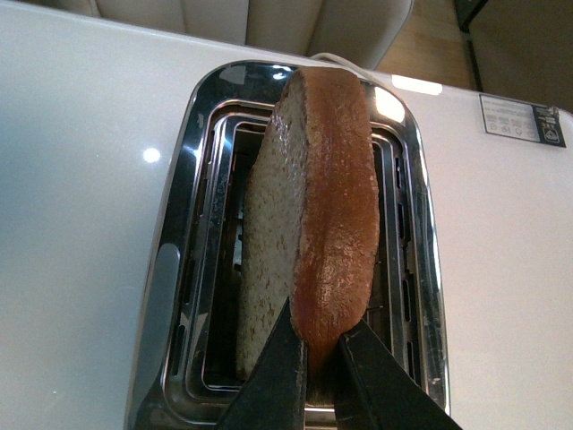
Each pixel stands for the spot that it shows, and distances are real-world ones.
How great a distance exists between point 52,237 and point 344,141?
1.197 feet

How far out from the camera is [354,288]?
0.079 meters

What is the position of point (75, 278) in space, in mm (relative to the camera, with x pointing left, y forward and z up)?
(204, 343, -57)

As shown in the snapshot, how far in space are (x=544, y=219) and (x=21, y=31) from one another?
2.370 feet

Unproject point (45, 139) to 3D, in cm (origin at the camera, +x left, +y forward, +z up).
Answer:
(26.8, 39.2, 8.8)

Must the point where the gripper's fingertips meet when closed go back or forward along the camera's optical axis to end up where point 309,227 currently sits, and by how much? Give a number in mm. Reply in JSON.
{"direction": "back", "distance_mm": 20}

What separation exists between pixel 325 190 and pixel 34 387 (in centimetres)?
34.9

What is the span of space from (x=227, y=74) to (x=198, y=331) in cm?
15.3

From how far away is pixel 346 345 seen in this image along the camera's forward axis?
7.6cm

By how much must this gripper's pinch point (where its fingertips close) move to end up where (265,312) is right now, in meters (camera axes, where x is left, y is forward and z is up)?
(0.015, 0.027, -0.011)

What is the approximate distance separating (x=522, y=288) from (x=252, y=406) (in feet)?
1.572

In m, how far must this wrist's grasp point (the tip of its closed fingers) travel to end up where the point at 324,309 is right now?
0.024

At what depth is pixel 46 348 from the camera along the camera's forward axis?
1.035ft

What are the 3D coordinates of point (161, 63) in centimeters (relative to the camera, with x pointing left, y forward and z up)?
(16.3, 46.3, 20.4)

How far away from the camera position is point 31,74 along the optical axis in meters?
0.420

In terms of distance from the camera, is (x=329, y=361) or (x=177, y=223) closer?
(x=329, y=361)

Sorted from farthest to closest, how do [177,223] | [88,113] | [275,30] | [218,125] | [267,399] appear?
[275,30], [88,113], [218,125], [177,223], [267,399]

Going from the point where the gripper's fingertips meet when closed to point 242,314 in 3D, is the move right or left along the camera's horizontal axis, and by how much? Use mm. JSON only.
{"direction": "left", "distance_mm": 28}

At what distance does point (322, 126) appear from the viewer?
0.091 m

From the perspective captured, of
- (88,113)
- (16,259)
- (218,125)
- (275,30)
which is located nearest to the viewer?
(218,125)

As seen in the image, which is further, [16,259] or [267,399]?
[16,259]

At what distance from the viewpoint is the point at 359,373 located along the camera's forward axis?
0.069 metres

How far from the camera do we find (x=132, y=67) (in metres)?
0.452

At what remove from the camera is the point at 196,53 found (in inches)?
18.91

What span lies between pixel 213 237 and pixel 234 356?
5.9 centimetres

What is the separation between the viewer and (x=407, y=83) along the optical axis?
0.524 meters

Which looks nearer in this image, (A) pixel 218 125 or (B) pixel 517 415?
(A) pixel 218 125
